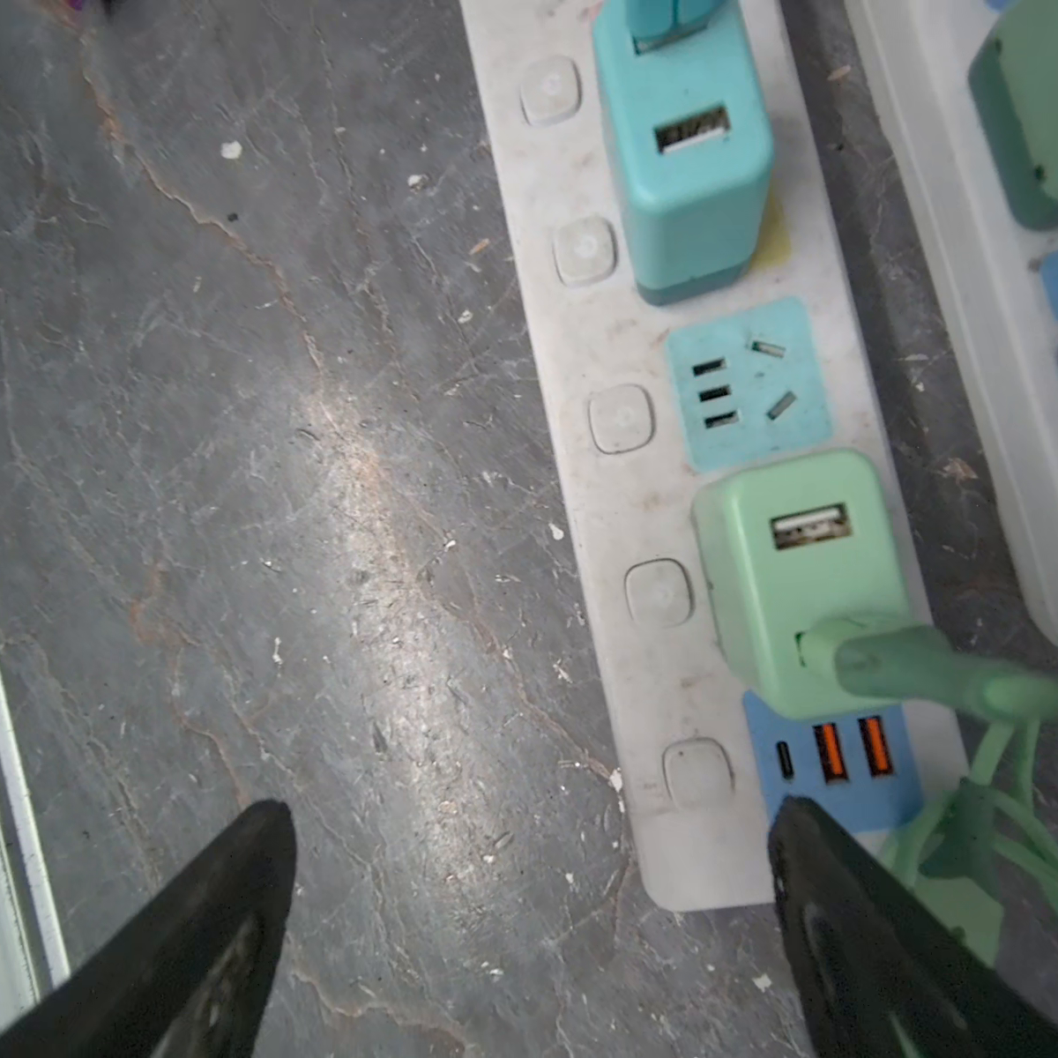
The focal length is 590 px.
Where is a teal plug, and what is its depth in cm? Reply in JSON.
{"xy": [691, 152], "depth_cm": 10.7}
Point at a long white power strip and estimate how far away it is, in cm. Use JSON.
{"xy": [597, 332], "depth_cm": 15.4}
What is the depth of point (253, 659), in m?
0.20
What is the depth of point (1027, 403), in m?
0.14
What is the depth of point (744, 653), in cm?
11.0
